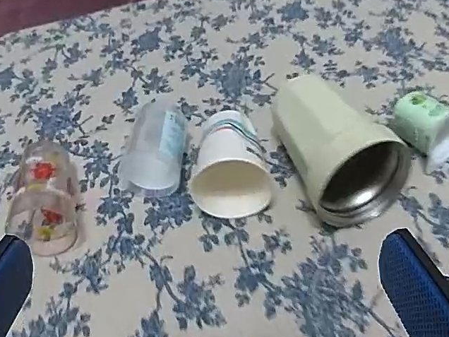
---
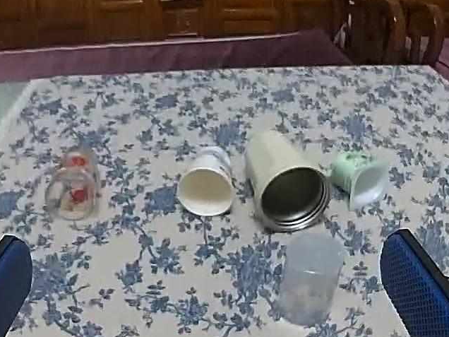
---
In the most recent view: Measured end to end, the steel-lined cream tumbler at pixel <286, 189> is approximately 0.126 metres.
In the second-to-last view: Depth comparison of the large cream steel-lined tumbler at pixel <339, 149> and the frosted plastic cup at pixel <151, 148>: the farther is the frosted plastic cup.
